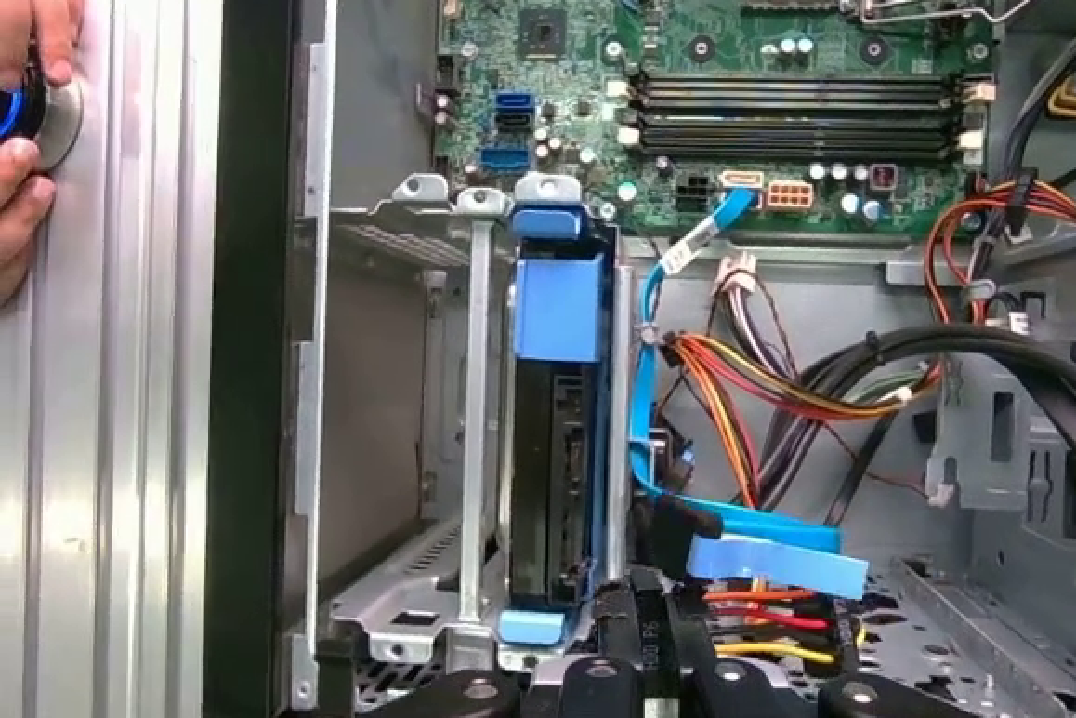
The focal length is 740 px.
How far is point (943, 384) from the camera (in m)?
0.28
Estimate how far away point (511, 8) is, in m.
0.33
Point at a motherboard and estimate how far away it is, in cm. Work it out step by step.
Location: (671, 53)
Endpoints: (437, 70), (989, 70)
Apparent size = 989 − 437 = 552 px
True size ≈ 24.1 cm
Distance from the camera = focal length × true size / apparent size = 740 × 24.1 / 552 = 32.3 cm
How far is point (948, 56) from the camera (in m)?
0.32
